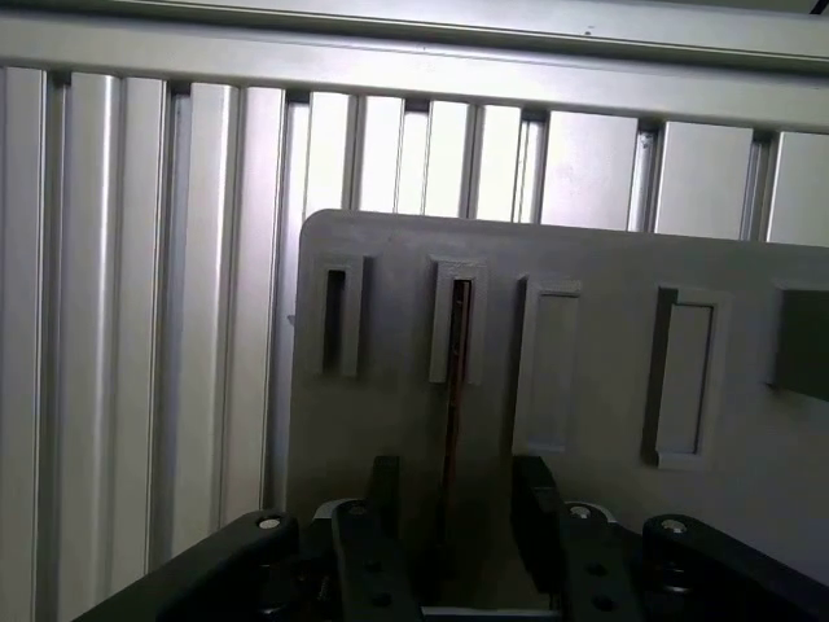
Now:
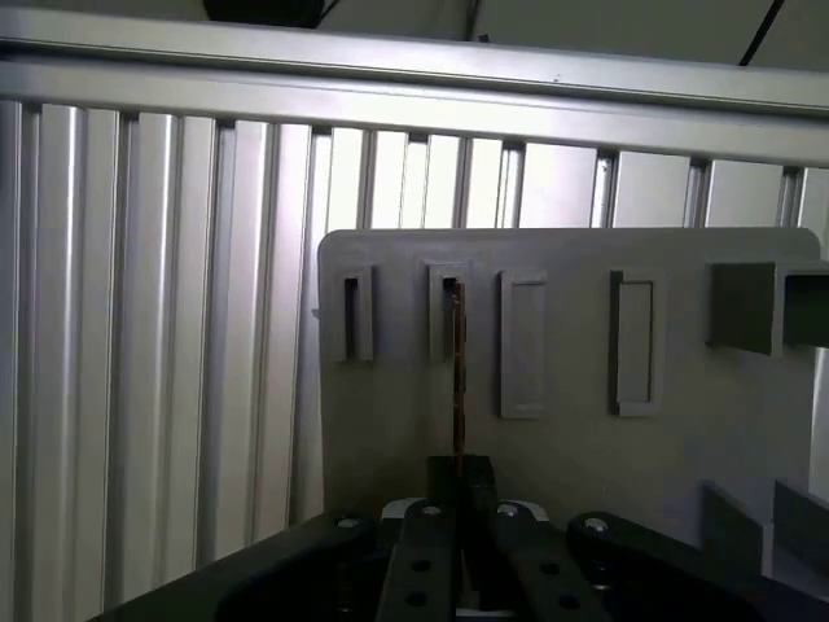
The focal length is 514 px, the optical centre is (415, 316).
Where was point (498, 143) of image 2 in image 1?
[516, 111]
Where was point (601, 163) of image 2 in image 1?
[641, 138]
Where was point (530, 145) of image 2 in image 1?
[555, 114]
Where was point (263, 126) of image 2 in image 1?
[226, 90]
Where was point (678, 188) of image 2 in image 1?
[737, 168]
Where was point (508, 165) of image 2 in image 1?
[527, 138]
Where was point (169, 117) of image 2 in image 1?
[108, 78]
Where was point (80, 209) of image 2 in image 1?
[1, 190]
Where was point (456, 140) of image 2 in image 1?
[464, 108]
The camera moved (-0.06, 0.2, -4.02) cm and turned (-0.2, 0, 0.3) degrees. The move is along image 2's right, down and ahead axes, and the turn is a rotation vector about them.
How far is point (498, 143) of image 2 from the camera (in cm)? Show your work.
In image 1: (516, 111)
Lens distortion: small
Without the rotation = (516, 111) rotated by (0.2, 0, -0.3) degrees = (515, 108)
Shift in y = 108 - 143 = -35 px
Pixels from centre = 108 - 316 = -208 px
Depth = (focal length * move down - pixels from centre * move ahead) / shift = (514 * 0.2 - (-208) * (-4.02)) / (-35) = (102.8 - 836.16) / (-35) = -733.36 / (-35) = 21.0 cm
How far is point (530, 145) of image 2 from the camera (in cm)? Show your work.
In image 1: (555, 114)
Lens distortion: small
Without the rotation = (555, 114) rotated by (0.2, 0, -0.3) degrees = (554, 111)
Shift in y = 111 - 145 = -34 px
Pixels from centre = 111 - 316 = -205 px
Depth = (focal length * move down - pixels from centre * move ahead) / shift = (514 * 0.2 - (-205) * (-4.02)) / (-34) = (102.8 - 824.1) / (-34) = -721.3 / (-34) = 21.2 cm
